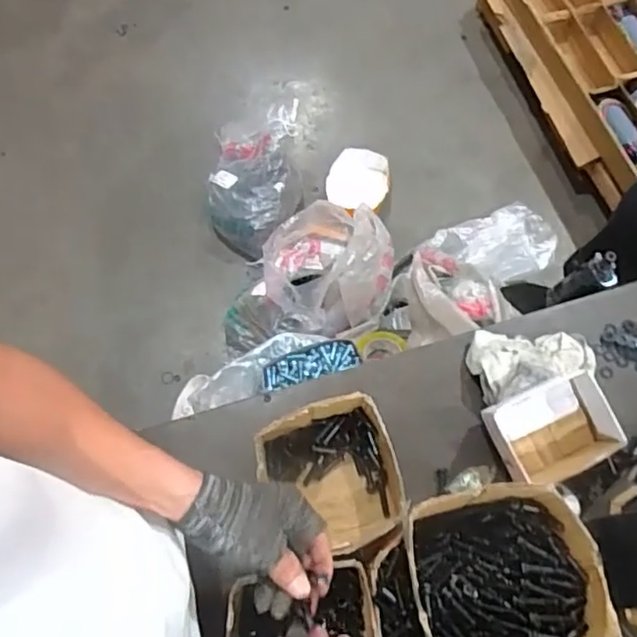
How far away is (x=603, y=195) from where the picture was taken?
1533mm

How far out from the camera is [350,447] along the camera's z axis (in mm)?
692

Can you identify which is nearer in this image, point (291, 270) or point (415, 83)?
point (291, 270)

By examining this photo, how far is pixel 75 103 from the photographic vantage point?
1.741m

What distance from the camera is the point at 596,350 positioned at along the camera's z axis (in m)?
0.754

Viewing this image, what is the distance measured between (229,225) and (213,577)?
3.049ft

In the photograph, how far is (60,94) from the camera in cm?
174.7

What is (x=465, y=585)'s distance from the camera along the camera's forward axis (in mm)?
558

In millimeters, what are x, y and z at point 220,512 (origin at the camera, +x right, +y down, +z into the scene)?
(-78, 154, 499)

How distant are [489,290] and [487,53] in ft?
3.708

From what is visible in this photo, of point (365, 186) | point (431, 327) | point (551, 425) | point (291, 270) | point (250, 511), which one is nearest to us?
point (250, 511)

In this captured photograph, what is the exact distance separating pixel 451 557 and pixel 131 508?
0.946 ft

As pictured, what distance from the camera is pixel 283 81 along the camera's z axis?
5.592 feet

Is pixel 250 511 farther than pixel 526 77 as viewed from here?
No

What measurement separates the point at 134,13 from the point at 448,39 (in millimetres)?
954

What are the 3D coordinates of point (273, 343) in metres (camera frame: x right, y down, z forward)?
(-0.082, 0.043, 1.120)

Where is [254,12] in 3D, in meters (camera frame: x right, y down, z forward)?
(-0.199, -0.954, 1.793)

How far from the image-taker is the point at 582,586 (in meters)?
0.544

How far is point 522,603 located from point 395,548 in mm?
125

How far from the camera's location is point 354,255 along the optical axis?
4.088 feet

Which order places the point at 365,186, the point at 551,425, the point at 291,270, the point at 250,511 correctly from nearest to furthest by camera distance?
the point at 250,511 → the point at 551,425 → the point at 291,270 → the point at 365,186

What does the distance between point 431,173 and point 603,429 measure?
3.605 feet
